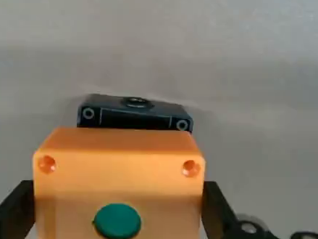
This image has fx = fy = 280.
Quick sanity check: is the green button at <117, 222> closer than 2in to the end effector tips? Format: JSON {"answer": true}
